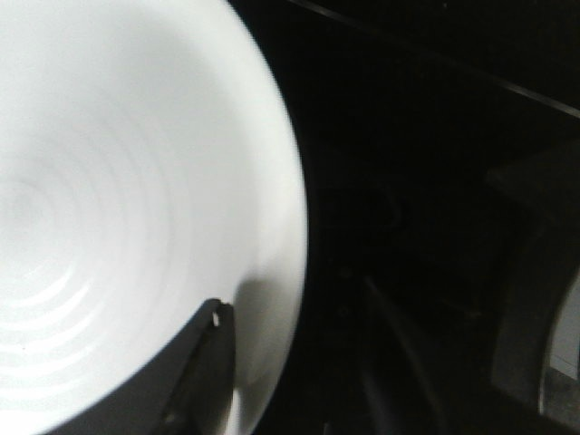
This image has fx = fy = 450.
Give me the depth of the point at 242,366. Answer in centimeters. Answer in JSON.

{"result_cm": 11.3}

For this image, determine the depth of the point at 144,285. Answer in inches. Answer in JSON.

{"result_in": 5.2}

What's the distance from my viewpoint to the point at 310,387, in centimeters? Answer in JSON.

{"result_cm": 13.0}

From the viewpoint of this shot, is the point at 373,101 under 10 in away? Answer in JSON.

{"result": true}

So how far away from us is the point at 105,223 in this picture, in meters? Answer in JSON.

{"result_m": 0.136}

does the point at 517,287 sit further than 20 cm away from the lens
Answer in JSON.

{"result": false}

